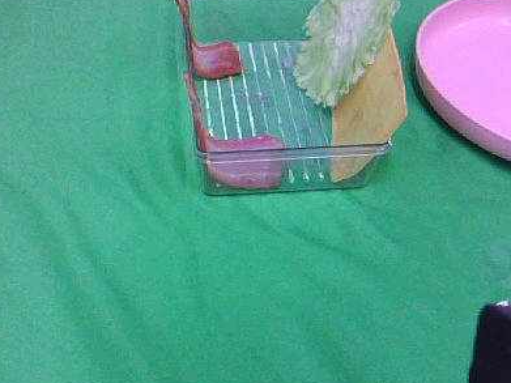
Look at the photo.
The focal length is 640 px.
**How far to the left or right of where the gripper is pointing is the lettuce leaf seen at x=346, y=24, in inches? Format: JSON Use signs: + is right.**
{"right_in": 4.3}

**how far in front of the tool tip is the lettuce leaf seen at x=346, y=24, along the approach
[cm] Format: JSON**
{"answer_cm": 41.7}

